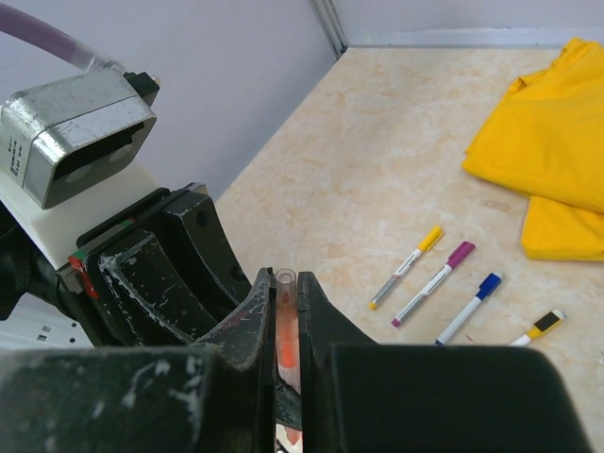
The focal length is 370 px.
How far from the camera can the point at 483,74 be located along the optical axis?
61.6 cm

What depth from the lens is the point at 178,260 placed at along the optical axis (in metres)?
0.17

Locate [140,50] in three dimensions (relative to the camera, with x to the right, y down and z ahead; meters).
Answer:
(-0.281, -0.311, 0.636)

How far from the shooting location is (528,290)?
402 mm

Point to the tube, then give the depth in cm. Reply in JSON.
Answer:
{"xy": [285, 326], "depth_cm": 14.1}

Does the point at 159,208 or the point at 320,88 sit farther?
the point at 320,88

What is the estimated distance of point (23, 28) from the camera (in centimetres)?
13.5

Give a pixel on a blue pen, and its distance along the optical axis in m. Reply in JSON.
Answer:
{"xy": [469, 307], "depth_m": 0.413}

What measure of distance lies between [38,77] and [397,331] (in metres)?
0.64

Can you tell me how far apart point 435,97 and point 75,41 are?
0.61 metres

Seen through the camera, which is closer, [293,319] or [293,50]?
[293,319]

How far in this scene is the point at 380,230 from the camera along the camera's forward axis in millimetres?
537

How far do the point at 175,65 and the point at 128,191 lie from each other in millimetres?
612

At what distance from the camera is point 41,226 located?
0.450 ft

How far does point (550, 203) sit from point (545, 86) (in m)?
0.19

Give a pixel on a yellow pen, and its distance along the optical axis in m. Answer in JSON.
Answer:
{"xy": [406, 267], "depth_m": 0.478}

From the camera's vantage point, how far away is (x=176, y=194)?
0.17m

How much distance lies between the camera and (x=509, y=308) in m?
0.40

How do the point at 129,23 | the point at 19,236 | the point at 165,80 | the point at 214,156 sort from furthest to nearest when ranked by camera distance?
the point at 214,156, the point at 165,80, the point at 129,23, the point at 19,236

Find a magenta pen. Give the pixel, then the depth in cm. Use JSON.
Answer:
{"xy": [434, 283], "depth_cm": 44.7}

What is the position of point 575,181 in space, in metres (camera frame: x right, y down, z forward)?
(0.294, -0.052, 0.393)
